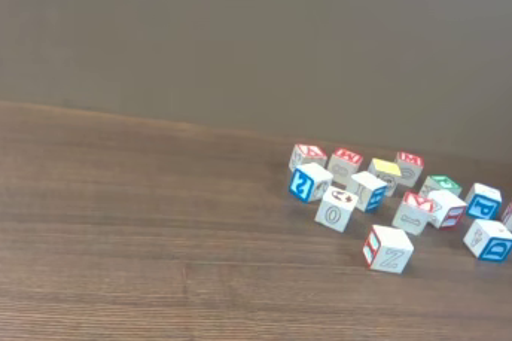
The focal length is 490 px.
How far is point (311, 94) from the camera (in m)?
0.631
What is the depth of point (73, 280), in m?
0.350
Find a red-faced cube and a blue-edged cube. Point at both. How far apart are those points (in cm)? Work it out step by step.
Red-faced cube: pixel (410, 161), depth ~ 58.5 cm
Blue-edged cube: pixel (488, 240), depth ~ 47.2 cm
Gap across the image ~ 9.5 cm
Depth gap = 58.5 - 47.2 = 11.3 cm
Total distance = sqrt(gap across the image**2 + depth gap**2) = sqrt(9.5**2 + 11.3**2) = 14.8 cm
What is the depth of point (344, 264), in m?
0.433
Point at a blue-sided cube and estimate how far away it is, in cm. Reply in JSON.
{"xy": [482, 198], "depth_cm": 54.9}
